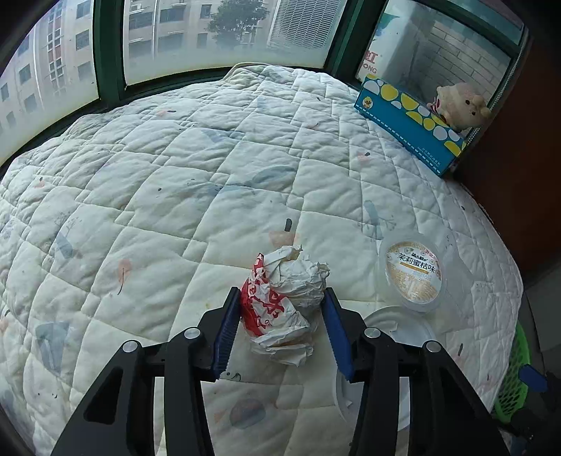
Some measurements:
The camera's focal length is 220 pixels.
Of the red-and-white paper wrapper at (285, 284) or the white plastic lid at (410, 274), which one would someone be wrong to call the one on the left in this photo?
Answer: the white plastic lid
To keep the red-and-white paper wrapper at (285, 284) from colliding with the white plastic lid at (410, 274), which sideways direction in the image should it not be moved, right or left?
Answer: right
